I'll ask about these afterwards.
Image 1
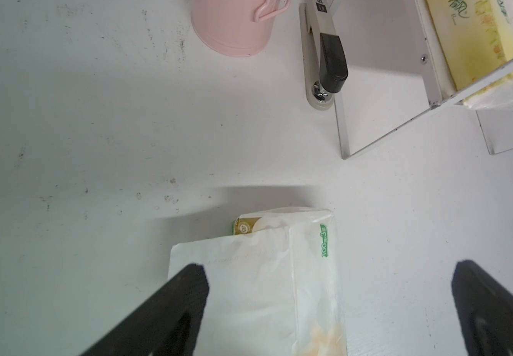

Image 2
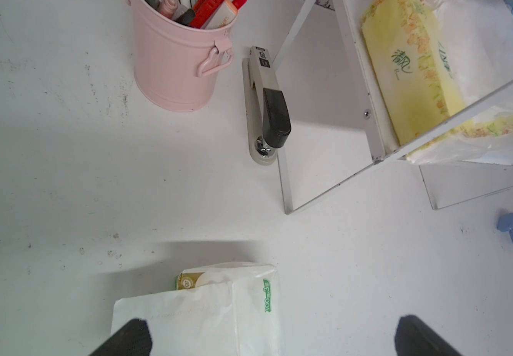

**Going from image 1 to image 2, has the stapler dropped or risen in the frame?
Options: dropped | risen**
dropped

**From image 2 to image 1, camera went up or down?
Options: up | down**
down

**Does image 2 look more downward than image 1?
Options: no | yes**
no

